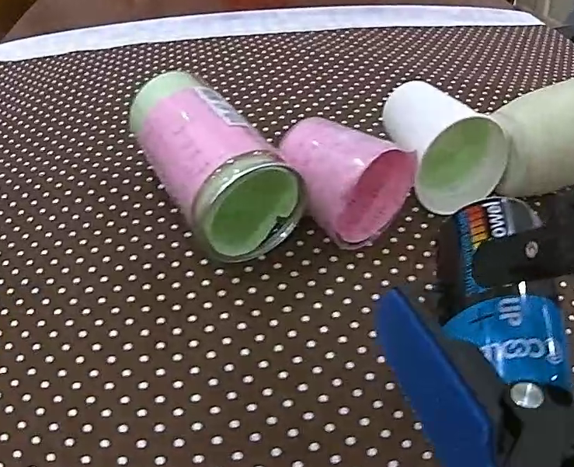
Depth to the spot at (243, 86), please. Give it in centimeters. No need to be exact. 44 cm
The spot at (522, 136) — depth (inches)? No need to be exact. 11 in
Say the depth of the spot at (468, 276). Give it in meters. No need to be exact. 0.21 m
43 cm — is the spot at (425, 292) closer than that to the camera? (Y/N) Y
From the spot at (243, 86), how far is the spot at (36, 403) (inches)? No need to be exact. 13 in
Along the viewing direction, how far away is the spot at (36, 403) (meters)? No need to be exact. 0.21 m
